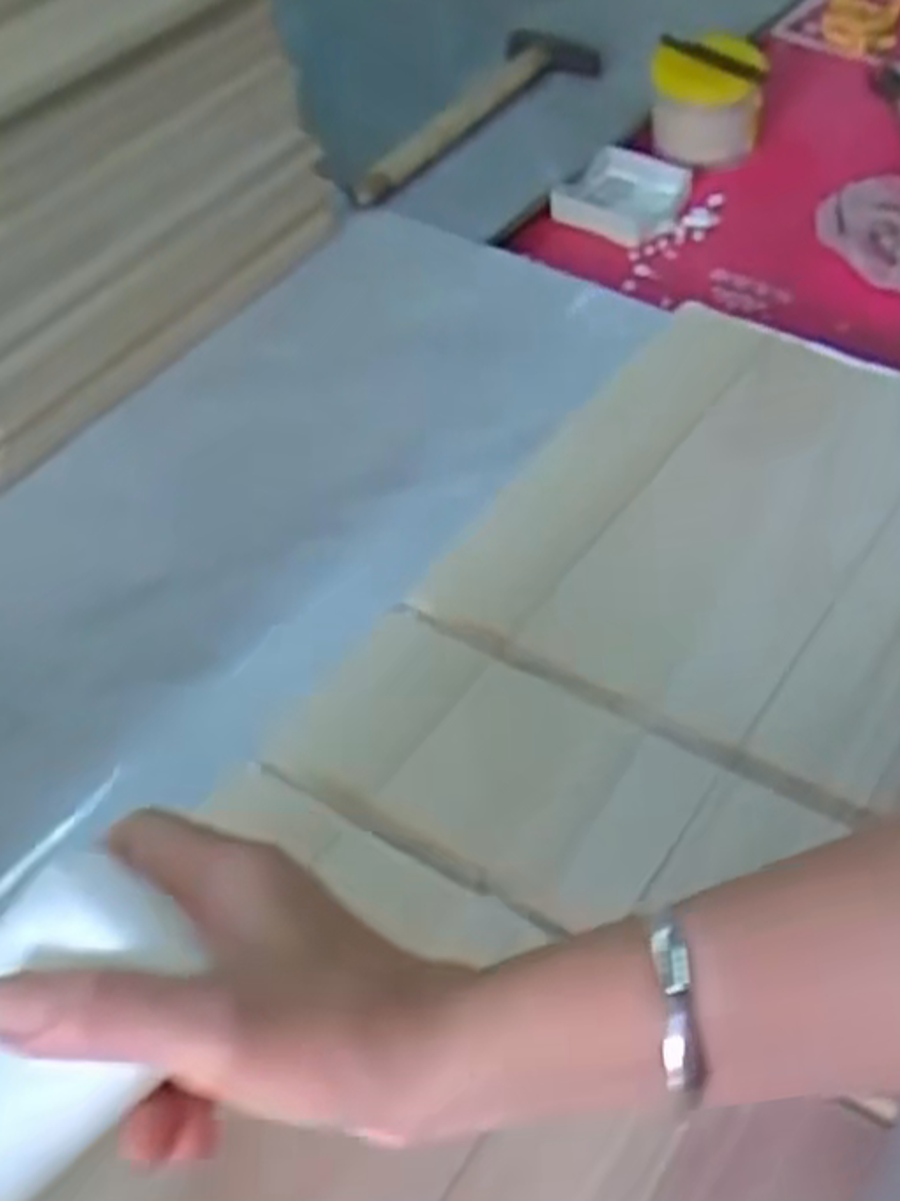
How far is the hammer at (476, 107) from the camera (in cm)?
85.1
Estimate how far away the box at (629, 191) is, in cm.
82.7
